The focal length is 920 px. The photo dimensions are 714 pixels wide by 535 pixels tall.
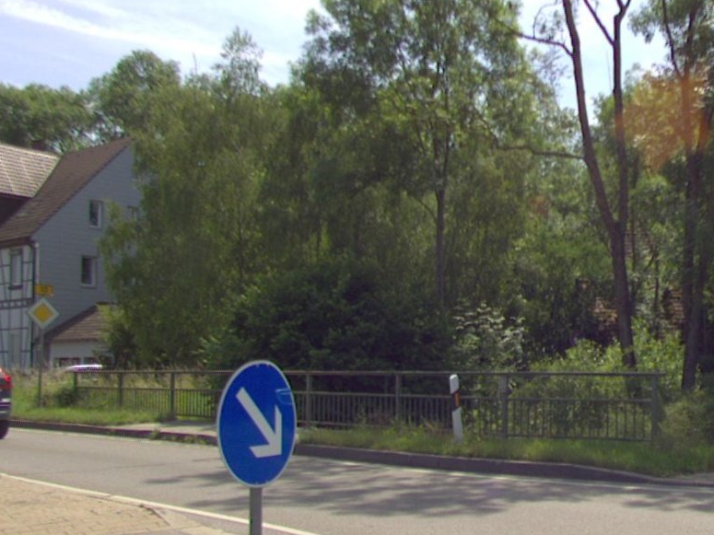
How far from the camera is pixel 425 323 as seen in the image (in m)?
20.9

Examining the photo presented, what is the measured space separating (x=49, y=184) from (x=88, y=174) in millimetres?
4087

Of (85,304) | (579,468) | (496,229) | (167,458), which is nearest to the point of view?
(579,468)

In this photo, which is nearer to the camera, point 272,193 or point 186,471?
point 186,471

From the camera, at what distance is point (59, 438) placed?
19192mm

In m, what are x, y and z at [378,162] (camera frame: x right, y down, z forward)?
(0.73, -3.09, 28.44)

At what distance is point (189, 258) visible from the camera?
107 ft

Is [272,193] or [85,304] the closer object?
[272,193]

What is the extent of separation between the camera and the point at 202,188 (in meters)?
34.3

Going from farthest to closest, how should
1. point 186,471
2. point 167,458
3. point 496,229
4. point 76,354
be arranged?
point 76,354 > point 496,229 > point 167,458 > point 186,471

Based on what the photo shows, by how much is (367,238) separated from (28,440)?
15.5m

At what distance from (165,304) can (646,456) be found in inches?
954

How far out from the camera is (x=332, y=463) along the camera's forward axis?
43.4 ft

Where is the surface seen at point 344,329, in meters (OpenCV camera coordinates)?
(-0.26, 1.40, 21.63)

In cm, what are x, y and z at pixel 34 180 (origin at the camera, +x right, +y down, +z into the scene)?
(-1838, -478, 5782)

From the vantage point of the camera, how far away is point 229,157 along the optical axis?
32.3 meters

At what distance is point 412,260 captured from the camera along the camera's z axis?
32.1 metres

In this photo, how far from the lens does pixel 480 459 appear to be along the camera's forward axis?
38.3 ft

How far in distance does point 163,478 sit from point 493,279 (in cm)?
2031

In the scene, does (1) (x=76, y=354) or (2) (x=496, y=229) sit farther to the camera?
(1) (x=76, y=354)

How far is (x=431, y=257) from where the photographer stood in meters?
30.1

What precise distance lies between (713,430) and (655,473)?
3874 mm

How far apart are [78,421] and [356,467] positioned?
31.4 ft
